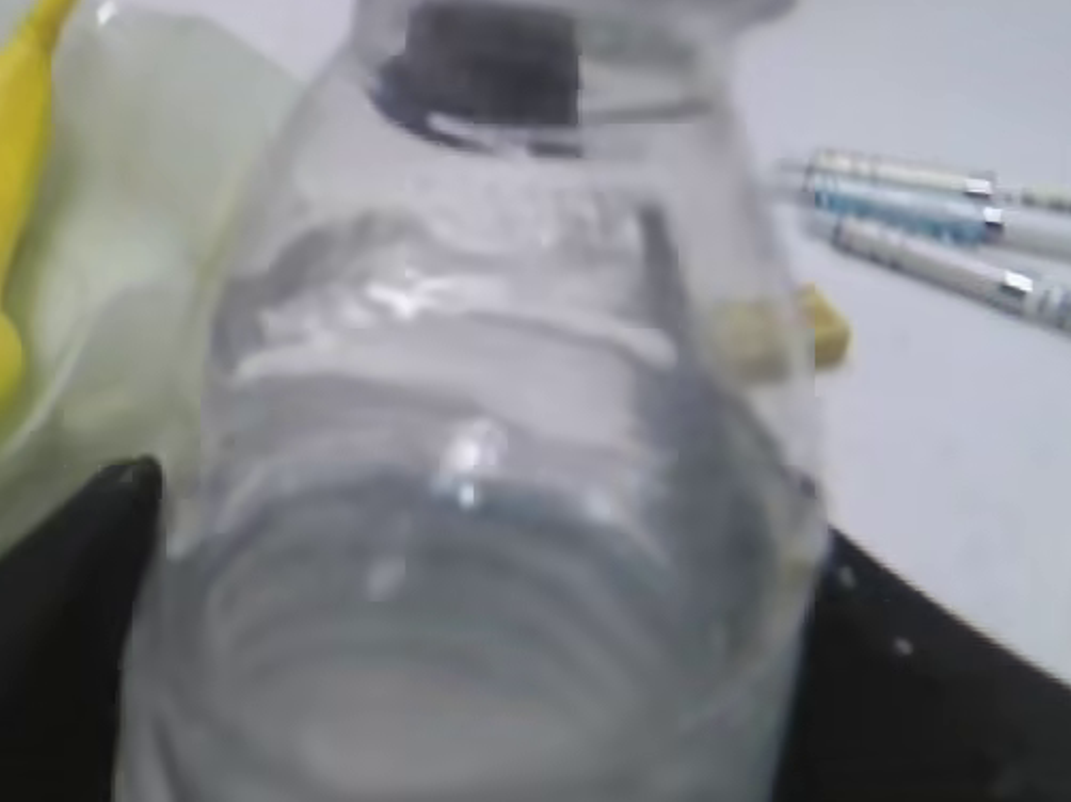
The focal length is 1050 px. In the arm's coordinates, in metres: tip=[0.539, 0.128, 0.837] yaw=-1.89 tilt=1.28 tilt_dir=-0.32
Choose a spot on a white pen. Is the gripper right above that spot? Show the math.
White pen: pixel (1018, 293)
Where the gripper would land: below the image
Gap right in the image ≈ 0.152 m
Gap up in the image ≈ 0.136 m
Image right, in the arm's axes = (cos(yaw), sin(yaw)) = (cos(-1.89), sin(-1.89)) = (-0.314, -0.949)
Image up, in the arm's axes = (-sin(yaw), cos(yaw)) = (0.949, -0.314)
Move = gap right × image right + gap up × image up = 0.152 × (-0.314, -0.949) + 0.136 × (0.949, -0.314) = (0.081, -0.187) m
Goal = tip + move = (0.539, 0.128) + (0.081, -0.187) = (0.620, -0.059) m
Length of the move = √(0.081² + (-0.187)²) = 0.204 m
Lined up (within 0.02 m)? 0.204 ≥ 0.02, so no
